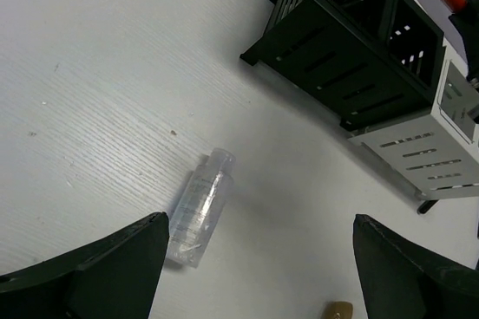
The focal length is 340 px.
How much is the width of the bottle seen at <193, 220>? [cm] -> 4.0 centimeters, roughly.
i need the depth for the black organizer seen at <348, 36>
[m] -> It's roughly 0.322 meters from the lens.
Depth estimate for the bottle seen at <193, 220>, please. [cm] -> 31.1 centimeters.
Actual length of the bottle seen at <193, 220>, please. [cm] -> I'd put the bottle seen at <193, 220> at 11.6 centimeters.
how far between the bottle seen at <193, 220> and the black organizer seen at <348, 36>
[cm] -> approx 22.6 centimeters
